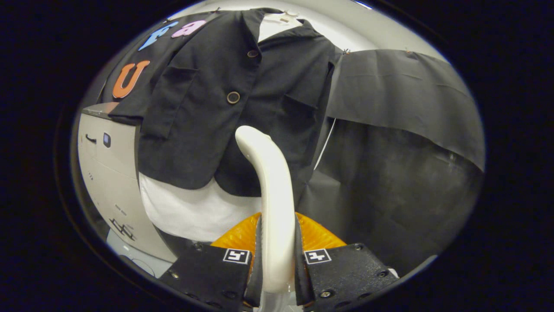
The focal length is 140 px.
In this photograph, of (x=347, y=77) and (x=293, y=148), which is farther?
(x=347, y=77)

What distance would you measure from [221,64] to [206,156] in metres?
0.197

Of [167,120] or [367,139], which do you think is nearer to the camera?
[167,120]

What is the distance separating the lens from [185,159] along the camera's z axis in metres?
0.196

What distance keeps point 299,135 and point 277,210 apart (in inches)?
9.06

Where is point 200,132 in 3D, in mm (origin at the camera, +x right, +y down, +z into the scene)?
(-134, -48, 202)

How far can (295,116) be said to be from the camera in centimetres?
27.7

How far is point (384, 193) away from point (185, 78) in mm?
806

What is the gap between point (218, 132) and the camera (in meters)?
0.219

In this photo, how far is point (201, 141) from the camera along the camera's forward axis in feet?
0.677

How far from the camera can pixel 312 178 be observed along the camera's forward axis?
2.992 ft

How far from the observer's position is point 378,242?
0.415 metres

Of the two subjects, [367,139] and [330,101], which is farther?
[330,101]

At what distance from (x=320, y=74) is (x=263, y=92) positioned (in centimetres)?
16.6

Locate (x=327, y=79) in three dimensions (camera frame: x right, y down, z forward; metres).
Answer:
(0.134, -0.256, 0.321)

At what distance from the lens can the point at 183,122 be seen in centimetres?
18.3

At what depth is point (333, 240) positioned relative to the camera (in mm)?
75

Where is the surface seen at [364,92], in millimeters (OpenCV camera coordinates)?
(456, -407, 575)

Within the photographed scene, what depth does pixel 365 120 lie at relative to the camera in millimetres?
577

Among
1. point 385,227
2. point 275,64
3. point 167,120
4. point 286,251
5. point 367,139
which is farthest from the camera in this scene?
point 367,139

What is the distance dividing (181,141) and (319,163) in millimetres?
854

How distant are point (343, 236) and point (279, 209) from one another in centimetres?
78.0

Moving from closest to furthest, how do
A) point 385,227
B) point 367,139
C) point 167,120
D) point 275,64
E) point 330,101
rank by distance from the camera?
point 167,120 → point 275,64 → point 385,227 → point 367,139 → point 330,101
